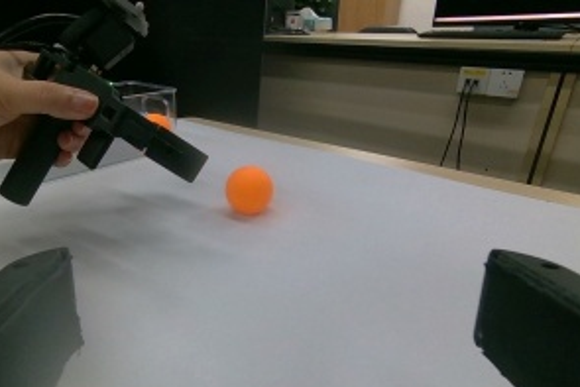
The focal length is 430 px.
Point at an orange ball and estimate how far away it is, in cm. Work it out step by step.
Location: (248, 191)
Edge pixels: (249, 165), (249, 215)
Apparent size = 215 - 165 = 50 px
True size ≈ 4.0 cm
Distance from the camera = focal length · true size / apparent size = 430 · 4.0 / 50 = 34.4 cm
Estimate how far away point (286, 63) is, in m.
1.78
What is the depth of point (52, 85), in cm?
26.2
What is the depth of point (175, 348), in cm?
21.6
